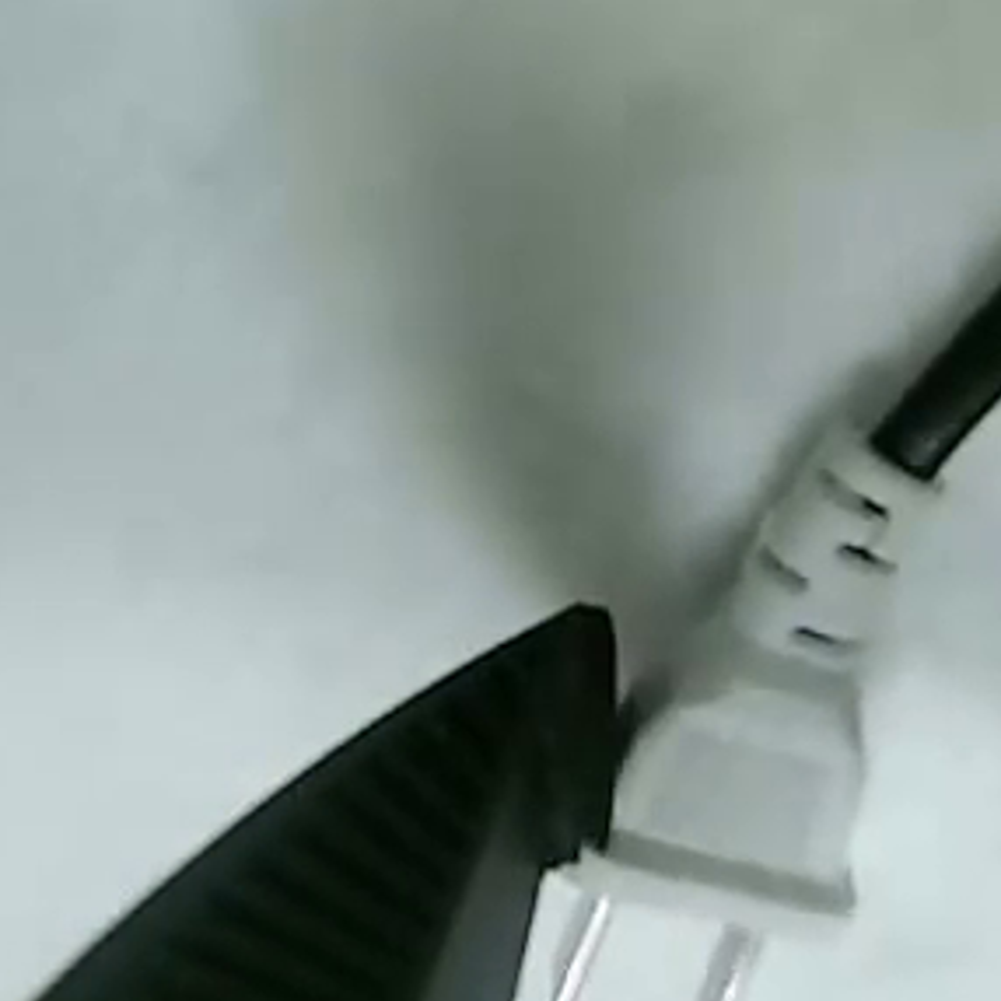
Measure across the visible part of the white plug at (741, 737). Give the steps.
True size ≈ 2.1 cm
Endpoints: (635, 698), (861, 781)
Size in pixels = √((861 − 635)² + (781 − 698)²) = 241 px
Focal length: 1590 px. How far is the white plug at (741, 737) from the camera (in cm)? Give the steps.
Depth = focal length × true size / size in pixels = 1590 × 2.1 / 241 = 13.9 cm
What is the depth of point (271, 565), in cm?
13.9
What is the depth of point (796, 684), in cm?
13.1
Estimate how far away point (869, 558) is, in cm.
12.7
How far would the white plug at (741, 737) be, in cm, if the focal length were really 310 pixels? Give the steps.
Depth = focal length × true size / size in pixels = 310 × 2.1 / 241 = 2.7 cm
